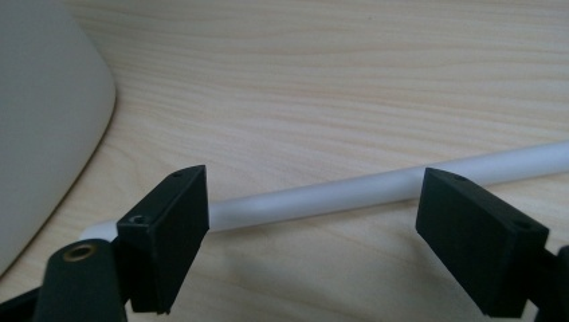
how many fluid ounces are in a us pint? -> 16 fluid ounces
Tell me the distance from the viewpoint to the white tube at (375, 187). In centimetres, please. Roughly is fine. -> roughly 11 cm
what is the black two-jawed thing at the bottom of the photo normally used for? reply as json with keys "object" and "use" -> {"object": "gripper", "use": "grabbing and holding things"}
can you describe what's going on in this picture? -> a black two-jaw gripper is open over a light wood-grain surface, with a long white rod or tube lying between and beyond its jaws. a smooth, pale rounded object sits at the left edge, only partly in view.
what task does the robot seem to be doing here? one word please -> grasping
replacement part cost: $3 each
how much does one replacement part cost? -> $3 each
